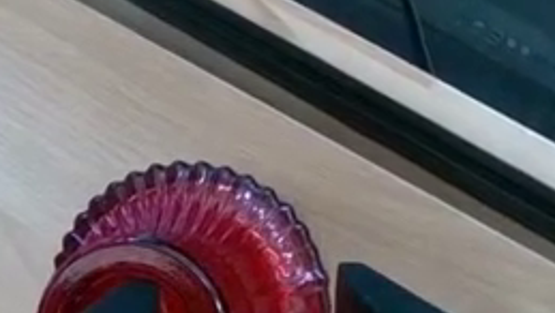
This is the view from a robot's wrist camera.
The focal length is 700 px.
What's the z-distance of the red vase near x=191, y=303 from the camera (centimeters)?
approximately 10.0 centimeters
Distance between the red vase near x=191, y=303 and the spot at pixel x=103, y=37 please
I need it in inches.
approximately 6.4 inches
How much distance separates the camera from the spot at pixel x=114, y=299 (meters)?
approximately 0.088 meters
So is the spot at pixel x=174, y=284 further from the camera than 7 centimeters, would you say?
yes
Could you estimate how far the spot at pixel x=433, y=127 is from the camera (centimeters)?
approximately 37.0 centimeters
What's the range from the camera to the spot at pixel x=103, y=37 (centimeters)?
approximately 24.0 centimeters
